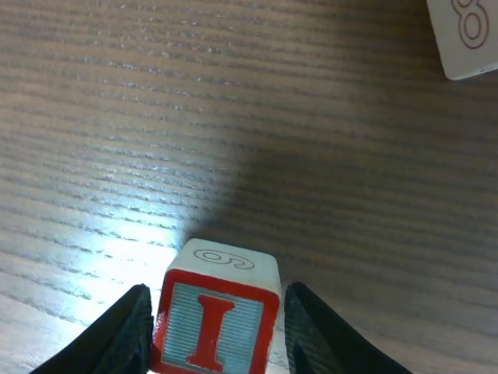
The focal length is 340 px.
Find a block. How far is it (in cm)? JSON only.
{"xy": [220, 288], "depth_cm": 8.3}
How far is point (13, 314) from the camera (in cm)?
12.8
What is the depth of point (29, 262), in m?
0.125
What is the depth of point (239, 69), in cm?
10.8
